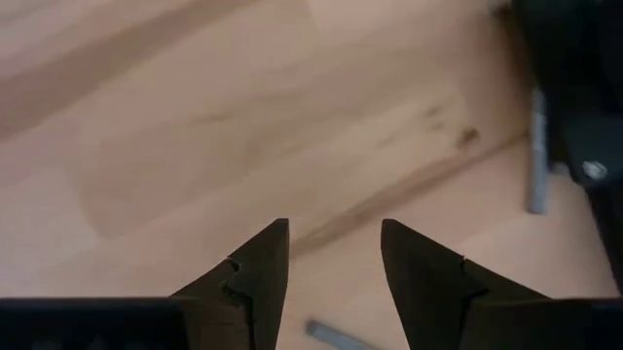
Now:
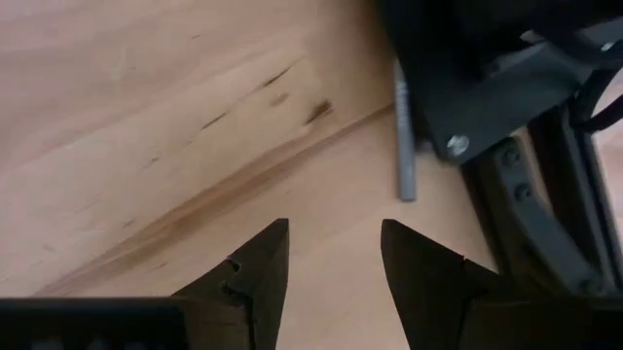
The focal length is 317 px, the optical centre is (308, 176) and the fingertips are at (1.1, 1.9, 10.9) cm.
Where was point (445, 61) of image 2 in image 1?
[587, 98]
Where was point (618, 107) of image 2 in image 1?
out of view
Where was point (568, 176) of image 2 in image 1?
out of view
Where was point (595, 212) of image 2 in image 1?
out of view
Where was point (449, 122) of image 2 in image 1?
[586, 148]
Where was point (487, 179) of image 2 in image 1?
[616, 202]
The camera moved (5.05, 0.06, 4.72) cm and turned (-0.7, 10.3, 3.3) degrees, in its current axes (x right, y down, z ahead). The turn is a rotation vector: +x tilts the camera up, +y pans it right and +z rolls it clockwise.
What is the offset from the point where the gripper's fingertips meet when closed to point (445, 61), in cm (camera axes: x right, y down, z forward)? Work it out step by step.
In image 1: (587, 98)
Lens distortion: small
Corrected for the turn = (587, 98) rotated by (0.7, -10.3, -3.3) degrees = (495, 91)
Disparity in x = 495 - 445 = 50 px
Pixels from centre = 495 - 308 = 187 px
Depth = (focal length * move right - pixels from centre * move ahead) / disparity = (317 * 5.05 - 187 * 4.72) / 50 = (1600.85 - 882.64) / 50 = 718.21 / 50 = 14.4 cm
Right of the camera = (x - centre x) * depth / focal length = (445 - 308) * 14.4 / 317 = 6.2 cm
Down from the camera = (y - centre y) * depth / focal length = (61 - 176) * 14.4 / 317 = -5.2 cm
Offset = (right, down, depth) - fingertips = (6.2, -5.2, 14.4) - (1.1, 1.9, 10.9) = (5.1, -7.1, 3.5) cm
Between the fingers? no
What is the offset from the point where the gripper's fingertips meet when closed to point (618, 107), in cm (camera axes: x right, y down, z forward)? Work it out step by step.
In image 1: out of view, so can't triangulate
Estimated depth: about 14.1 cm
Right of the camera: about 14.0 cm
Down from the camera: about -3.1 cm
Offset = (right, down, depth) - fingertips = (14.0, -3.1, 14.1) - (1.1, 1.9, 10.9) = (12.9, -5.0, 3.2) cm
Between the fingers? no
